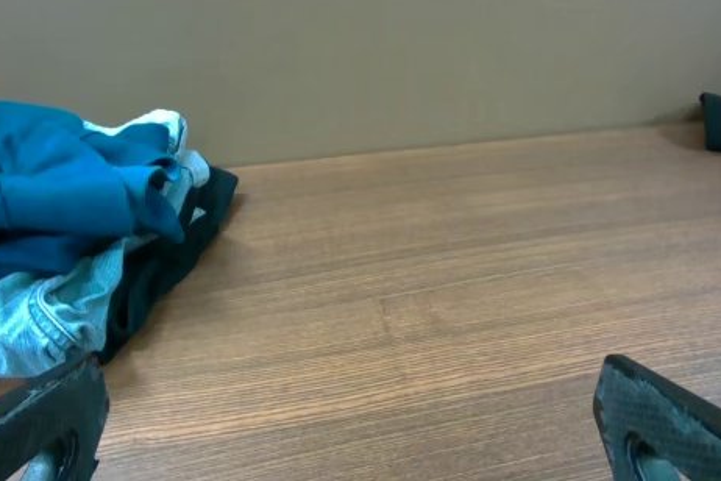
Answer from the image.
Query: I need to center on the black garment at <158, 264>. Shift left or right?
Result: Left.
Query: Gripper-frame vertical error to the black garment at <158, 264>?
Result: Down 14.8 centimeters.
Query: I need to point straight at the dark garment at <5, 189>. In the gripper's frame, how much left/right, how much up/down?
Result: Left 21.3 centimeters; down 5.6 centimeters.
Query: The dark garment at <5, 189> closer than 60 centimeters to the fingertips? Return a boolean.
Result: True
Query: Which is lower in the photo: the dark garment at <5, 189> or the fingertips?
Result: The fingertips.
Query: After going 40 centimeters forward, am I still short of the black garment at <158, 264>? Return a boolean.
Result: False
